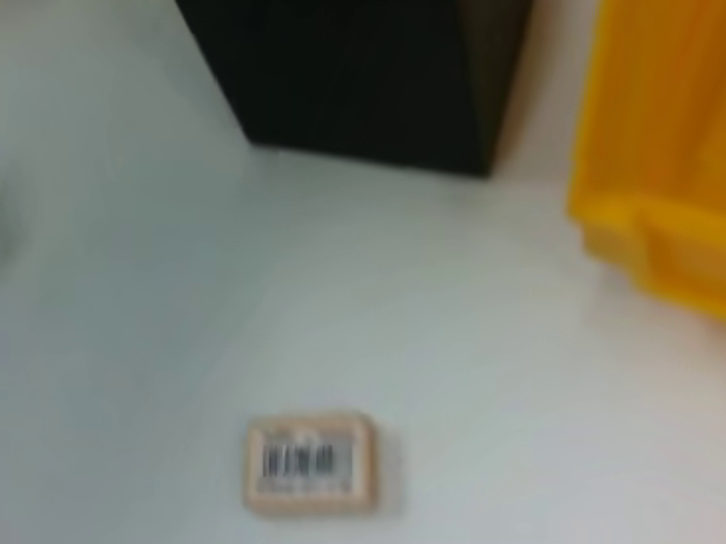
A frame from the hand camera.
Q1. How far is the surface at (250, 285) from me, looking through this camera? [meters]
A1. about 0.322 meters

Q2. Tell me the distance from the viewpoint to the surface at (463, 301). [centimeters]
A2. about 30.9 centimeters

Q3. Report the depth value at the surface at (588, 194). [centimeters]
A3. about 24.8 centimeters

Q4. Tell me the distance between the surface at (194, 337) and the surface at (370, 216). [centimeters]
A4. about 5.8 centimeters

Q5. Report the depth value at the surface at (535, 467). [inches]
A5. about 11.4 inches

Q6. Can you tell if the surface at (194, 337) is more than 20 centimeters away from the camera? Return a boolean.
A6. true

